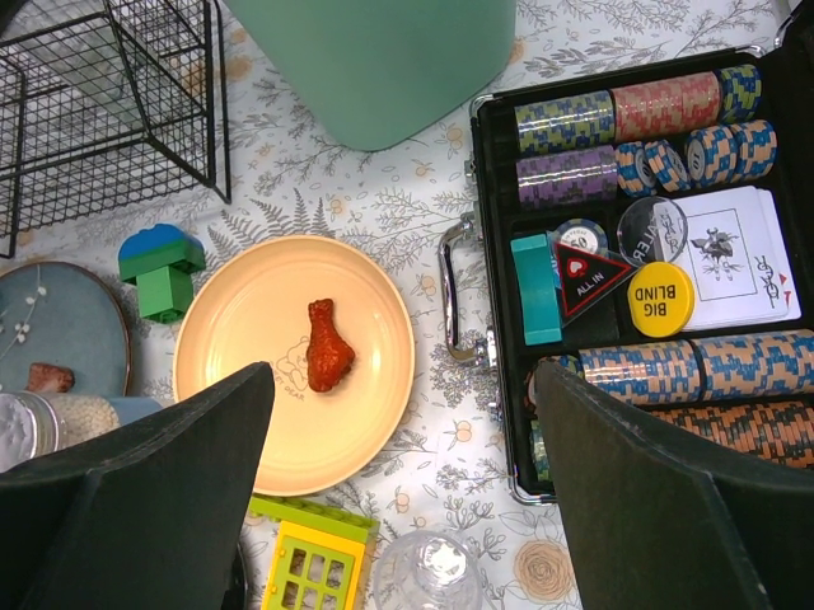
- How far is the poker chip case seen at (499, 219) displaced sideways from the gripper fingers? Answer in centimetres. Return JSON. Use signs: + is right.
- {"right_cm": 6.6}
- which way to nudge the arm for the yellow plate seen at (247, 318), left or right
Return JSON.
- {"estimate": "left"}
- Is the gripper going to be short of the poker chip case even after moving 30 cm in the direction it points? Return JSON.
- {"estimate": false}
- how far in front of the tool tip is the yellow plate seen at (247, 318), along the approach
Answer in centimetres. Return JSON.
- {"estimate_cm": 18.2}
